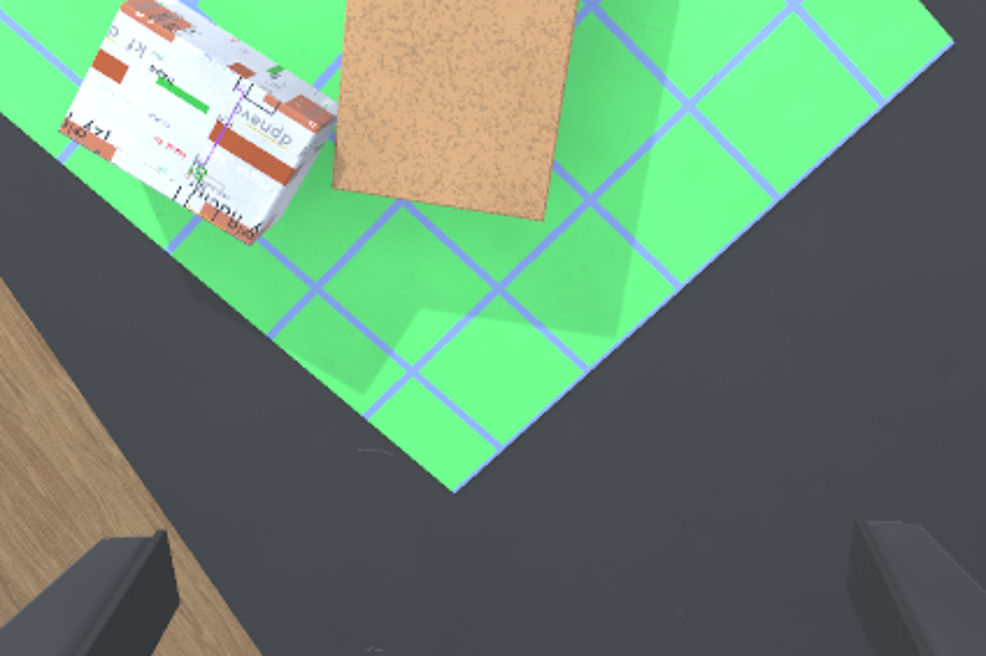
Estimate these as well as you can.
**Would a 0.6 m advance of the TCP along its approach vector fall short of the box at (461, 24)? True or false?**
false

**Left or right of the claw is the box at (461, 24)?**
left

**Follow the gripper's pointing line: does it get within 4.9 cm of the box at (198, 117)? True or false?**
false

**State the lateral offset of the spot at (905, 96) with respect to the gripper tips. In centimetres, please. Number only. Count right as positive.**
+13.4

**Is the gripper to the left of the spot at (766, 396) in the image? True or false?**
true

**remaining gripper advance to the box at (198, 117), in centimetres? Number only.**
22.6

